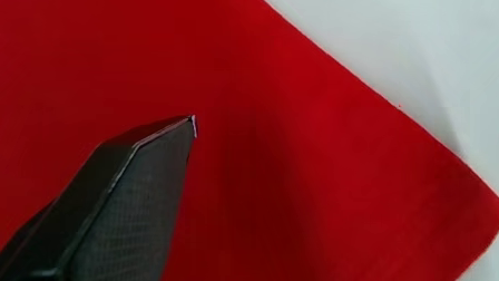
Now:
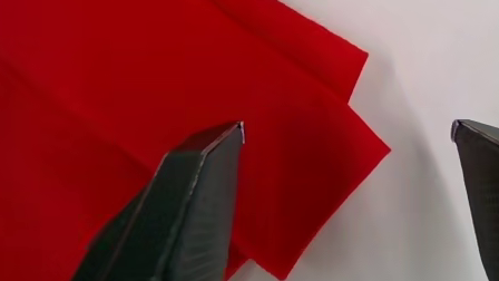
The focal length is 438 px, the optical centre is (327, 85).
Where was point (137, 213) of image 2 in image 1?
on the gripper
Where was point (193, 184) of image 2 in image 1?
on the gripper
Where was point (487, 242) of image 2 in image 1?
on the gripper
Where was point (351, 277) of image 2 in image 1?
out of view
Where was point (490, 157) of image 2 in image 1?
on the gripper
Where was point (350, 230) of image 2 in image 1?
out of view
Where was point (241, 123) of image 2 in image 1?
on the gripper
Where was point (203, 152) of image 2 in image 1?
on the gripper
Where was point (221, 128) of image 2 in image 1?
on the gripper
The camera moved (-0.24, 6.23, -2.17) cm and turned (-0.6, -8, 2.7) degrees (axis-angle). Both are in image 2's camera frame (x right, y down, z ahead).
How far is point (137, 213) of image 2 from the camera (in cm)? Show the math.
Match in image 1: it moves with the camera, so can't triangulate
Depth by eye: about 6.3 cm
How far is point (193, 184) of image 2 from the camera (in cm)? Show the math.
Match in image 1: it moves with the camera, so can't triangulate
Depth by eye: about 6.7 cm
